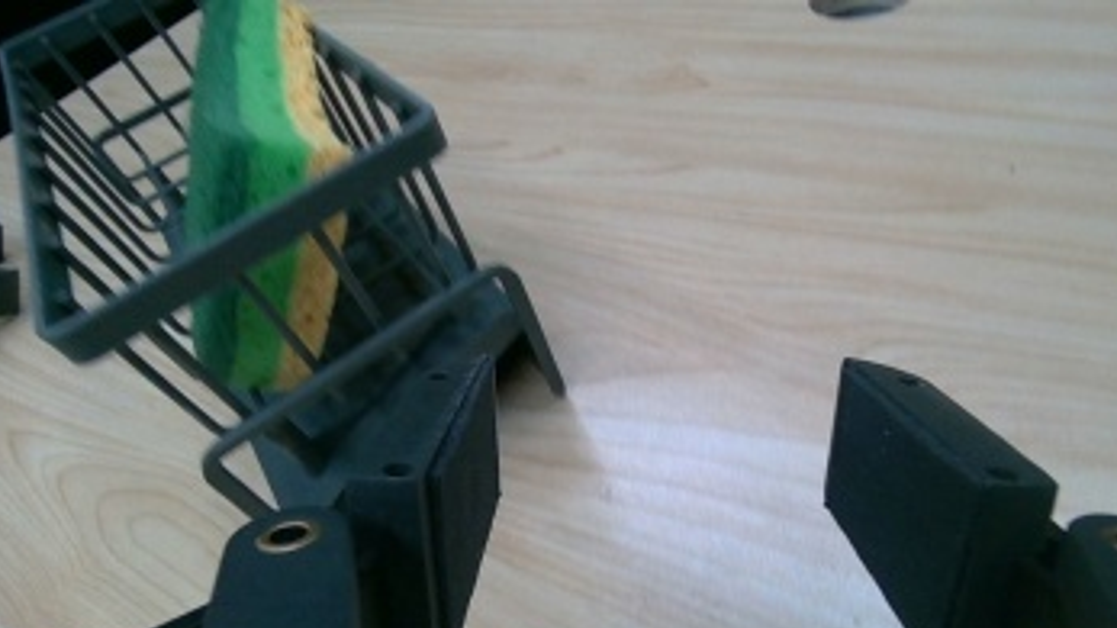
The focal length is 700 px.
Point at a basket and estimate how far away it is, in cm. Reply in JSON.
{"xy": [429, 314], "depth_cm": 17.7}
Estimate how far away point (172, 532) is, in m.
0.233
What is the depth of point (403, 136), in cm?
14.9
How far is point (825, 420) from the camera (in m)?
0.202
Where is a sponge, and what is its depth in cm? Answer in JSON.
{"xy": [265, 146], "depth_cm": 15.3}
